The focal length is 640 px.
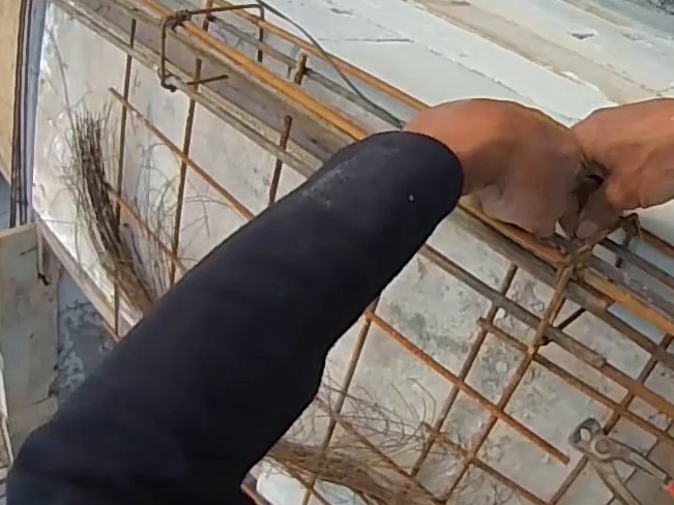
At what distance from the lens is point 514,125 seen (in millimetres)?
288

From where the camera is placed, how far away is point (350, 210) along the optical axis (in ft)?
0.837

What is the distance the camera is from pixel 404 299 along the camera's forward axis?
0.598 metres

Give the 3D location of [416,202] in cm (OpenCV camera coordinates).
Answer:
(3.3, -2.1, 26.7)

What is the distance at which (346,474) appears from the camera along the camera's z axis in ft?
2.230

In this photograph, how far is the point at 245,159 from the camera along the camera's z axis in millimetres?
704

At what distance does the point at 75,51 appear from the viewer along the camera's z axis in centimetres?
91.4

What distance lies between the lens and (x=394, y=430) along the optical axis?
2.042ft

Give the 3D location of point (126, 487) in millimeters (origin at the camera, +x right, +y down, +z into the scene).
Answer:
(-74, 82, 202)

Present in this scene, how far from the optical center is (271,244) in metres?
0.255

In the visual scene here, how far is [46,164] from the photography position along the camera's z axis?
1078mm

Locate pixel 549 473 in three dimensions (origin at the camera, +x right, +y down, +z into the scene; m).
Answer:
(0.193, 0.215, 0.556)
